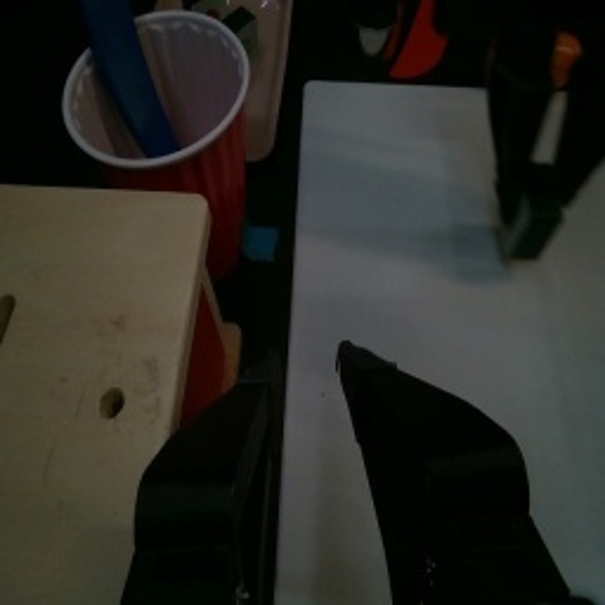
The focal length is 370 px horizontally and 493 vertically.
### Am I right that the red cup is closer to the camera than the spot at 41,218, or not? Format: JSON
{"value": false}

